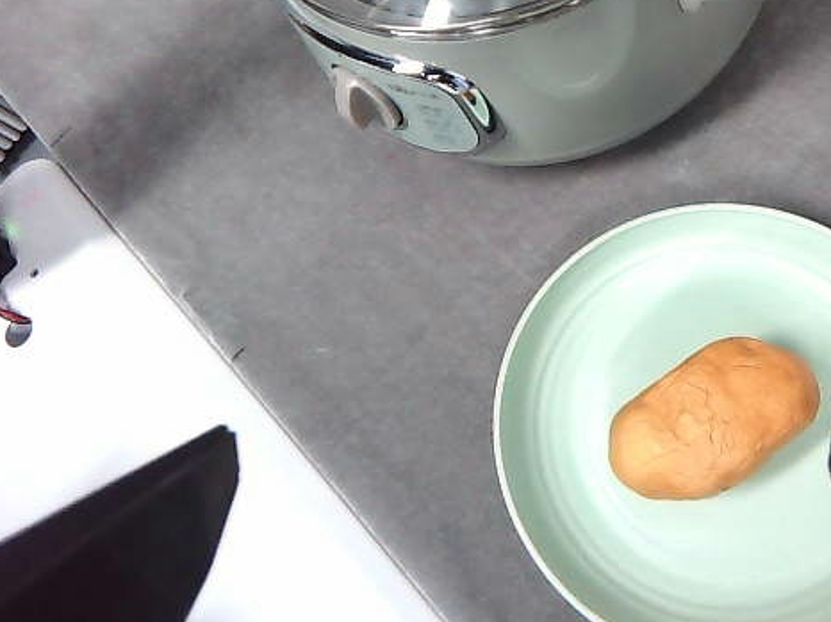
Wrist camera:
[request] If an object at the centre and the steamer were listed from left to right, would the steamer be listed after or before the centre object?
[reply] after
[request] Does a band rising from the image's bottom edge touch the steamer before it touches the potato?
[reply] no
[request] If a gripper meant to grasp the rightmost of the steamer or the potato in the image slipped onto the other one, which did it end up grasping?
[reply] the steamer
[request] To back away from the potato, should the gripper move toward the right or left side of the image?
[reply] left
